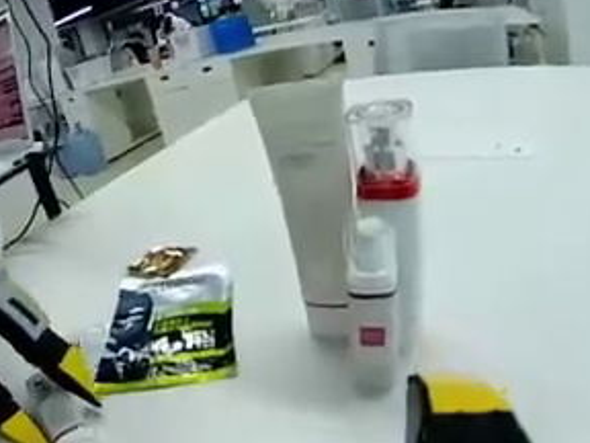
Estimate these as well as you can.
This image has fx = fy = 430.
Next: the small white bottle located at (369,302) or the tall white tube located at (296,210), which is closer to the camera? Answer in a sentence.
The nearer to the camera, of the small white bottle located at (369,302) and the tall white tube located at (296,210), is the small white bottle.
If I'm looking through this camera, how far away is the red-collared pump bottle located at (408,249) in metres? Answer in a sentence.
The image puts the red-collared pump bottle located at (408,249) at a depth of 0.253 m.
Please tell me the depth of the spot at pixel (187,42) as seen from the camera. In metres, please. Answer in a sentence.
From the lens, the spot at pixel (187,42) is about 2.908 m away.
Need to know the nearer one: the spot at pixel (304,204) or the spot at pixel (203,109). Answer in a sentence.
In this photo, of the spot at pixel (304,204) and the spot at pixel (203,109), the one closer to the camera is the spot at pixel (304,204).
In terms of depth, which comes first from the camera: the spot at pixel (189,230) or the spot at pixel (474,253)? Answer in a sentence.
Between the spot at pixel (189,230) and the spot at pixel (474,253), the one that comes first in depth is the spot at pixel (474,253).
What's the depth to the spot at pixel (408,29) in metres? Answer in a sentence.
The depth of the spot at pixel (408,29) is 1.208 m.
What distance separates the spot at pixel (166,91) from the camera in metres? Answer in a sentence.
The depth of the spot at pixel (166,91) is 2.945 m.
